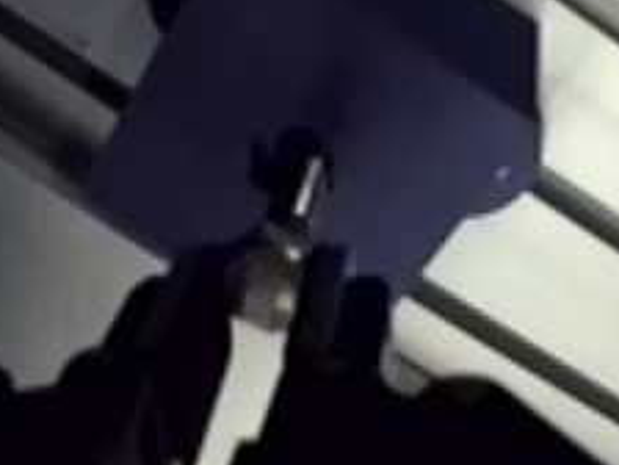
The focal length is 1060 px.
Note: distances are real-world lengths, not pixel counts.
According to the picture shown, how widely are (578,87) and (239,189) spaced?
10.2cm

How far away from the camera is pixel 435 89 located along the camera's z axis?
0.693 ft

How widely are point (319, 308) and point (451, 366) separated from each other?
6.92 inches

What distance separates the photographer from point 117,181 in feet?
0.771

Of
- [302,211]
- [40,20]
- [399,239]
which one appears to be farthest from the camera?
[40,20]

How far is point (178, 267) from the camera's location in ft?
0.558

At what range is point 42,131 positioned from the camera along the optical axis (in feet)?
1.046

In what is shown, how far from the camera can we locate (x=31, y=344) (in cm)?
34.3

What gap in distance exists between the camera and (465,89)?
0.689 feet

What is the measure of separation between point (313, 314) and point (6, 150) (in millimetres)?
183

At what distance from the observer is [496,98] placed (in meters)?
0.209

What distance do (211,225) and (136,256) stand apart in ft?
0.294

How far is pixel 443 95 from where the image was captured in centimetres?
21.1

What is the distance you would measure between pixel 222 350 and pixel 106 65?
5.93 inches

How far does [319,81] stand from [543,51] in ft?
0.278

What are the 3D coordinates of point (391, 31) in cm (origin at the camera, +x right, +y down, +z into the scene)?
(1.6, -4.0, 20.8)

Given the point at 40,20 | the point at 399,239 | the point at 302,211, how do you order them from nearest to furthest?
the point at 302,211 → the point at 399,239 → the point at 40,20

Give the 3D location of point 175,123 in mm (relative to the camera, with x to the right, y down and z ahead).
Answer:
(-29, -23, 226)

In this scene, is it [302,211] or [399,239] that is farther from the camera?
[399,239]

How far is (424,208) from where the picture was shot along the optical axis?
0.224 metres

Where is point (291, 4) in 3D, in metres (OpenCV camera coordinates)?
(-0.004, -0.045, 0.209)
